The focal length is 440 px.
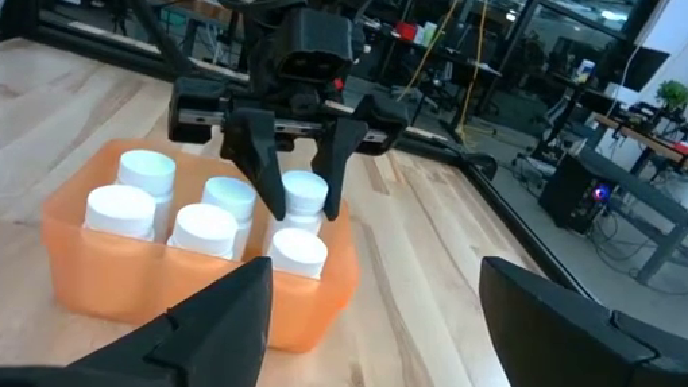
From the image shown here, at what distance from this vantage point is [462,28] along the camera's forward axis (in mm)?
3814

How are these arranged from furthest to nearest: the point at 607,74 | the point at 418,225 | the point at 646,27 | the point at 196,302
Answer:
the point at 646,27
the point at 607,74
the point at 418,225
the point at 196,302

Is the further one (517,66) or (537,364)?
(517,66)

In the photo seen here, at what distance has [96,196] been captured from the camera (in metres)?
0.244

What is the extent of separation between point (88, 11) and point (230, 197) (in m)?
0.636

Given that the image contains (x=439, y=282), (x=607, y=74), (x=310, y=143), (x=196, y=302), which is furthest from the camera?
(x=607, y=74)

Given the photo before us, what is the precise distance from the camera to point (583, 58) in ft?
13.111

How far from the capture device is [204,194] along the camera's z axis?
11.34 inches

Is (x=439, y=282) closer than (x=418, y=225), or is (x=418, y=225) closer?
(x=439, y=282)

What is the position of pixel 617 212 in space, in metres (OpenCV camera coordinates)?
(2.090, 0.145, 3.341)

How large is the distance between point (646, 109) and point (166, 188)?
3908 millimetres

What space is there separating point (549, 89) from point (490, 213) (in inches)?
151.81

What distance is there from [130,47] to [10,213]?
1.510ft

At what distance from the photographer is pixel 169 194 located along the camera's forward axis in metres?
0.293

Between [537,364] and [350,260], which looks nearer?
[537,364]

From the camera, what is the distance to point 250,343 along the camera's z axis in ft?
0.282

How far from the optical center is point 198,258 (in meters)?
0.239

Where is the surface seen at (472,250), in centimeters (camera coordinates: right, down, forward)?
(15.4, 6.8, 52.3)

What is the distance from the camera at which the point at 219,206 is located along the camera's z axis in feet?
0.926

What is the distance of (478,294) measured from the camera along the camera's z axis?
17.12 inches

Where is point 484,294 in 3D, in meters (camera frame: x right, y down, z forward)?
(0.033, 0.024, 0.103)

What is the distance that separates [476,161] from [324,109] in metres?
0.524

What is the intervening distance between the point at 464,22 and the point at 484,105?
766 mm
